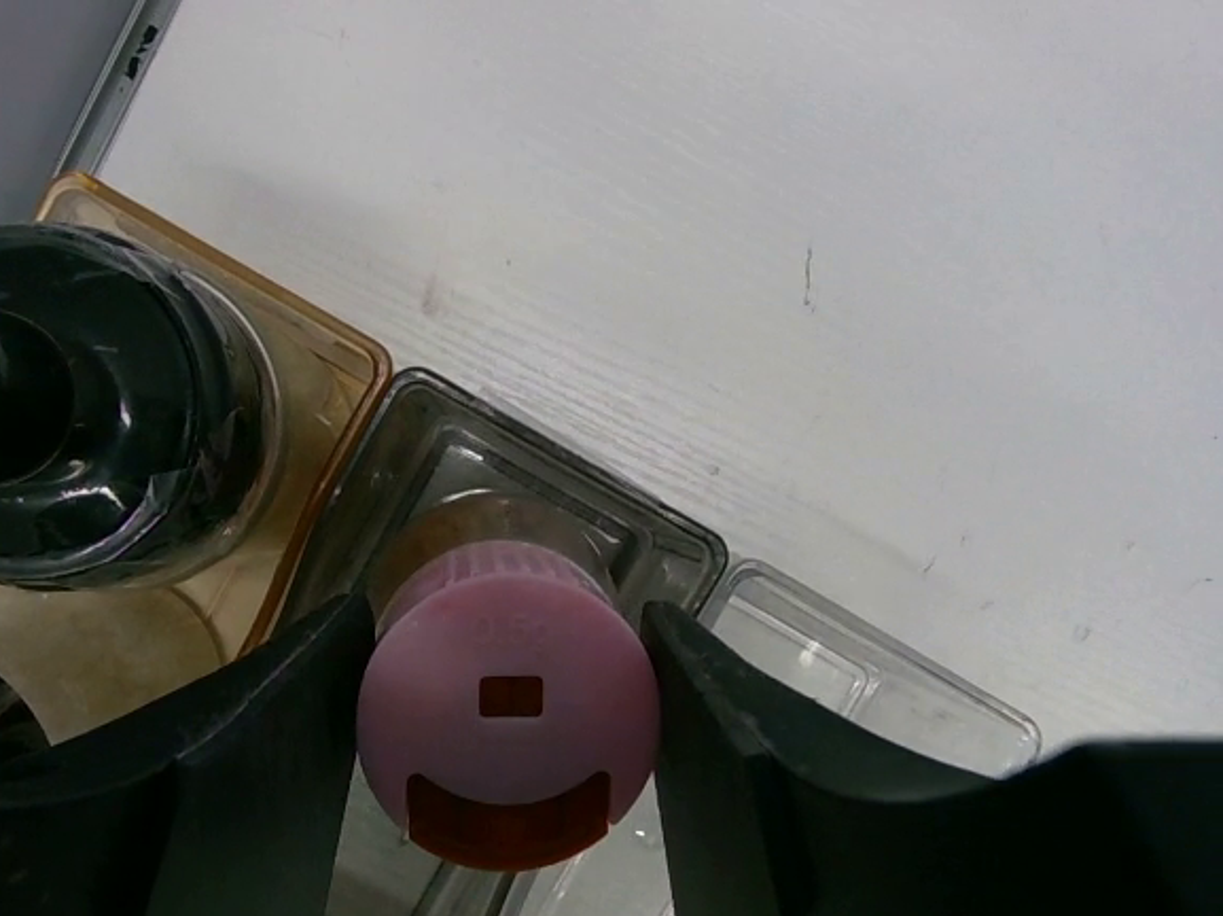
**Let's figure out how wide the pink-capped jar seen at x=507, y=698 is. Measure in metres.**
Probably around 0.039 metres.

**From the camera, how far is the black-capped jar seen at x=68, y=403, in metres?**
The camera is 0.109 metres from the black-capped jar seen at x=68, y=403.

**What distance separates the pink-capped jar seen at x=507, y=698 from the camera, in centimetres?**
Around 11.1 centimetres.

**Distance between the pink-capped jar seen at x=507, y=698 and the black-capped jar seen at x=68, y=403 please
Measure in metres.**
Just about 0.070 metres.

